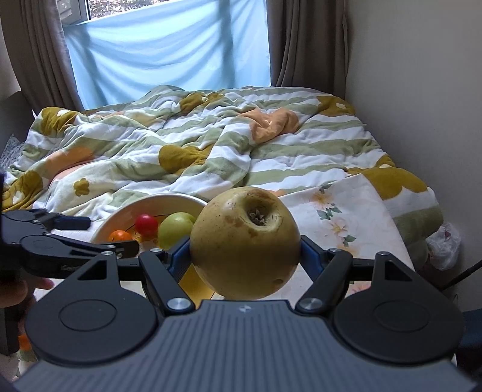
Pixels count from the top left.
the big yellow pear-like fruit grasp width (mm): 59
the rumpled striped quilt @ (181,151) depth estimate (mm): 656
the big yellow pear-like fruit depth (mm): 101
